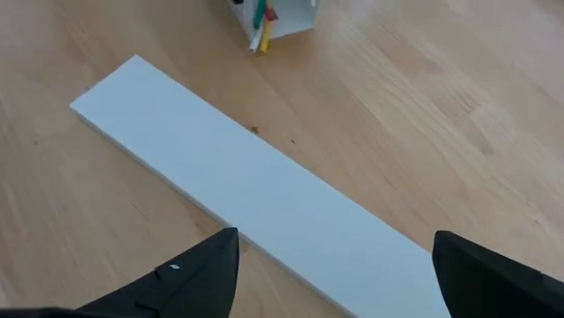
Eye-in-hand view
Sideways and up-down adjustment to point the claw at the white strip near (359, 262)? 2.0 cm to the right, then 4.5 cm down
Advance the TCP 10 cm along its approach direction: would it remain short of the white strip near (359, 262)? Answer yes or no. no
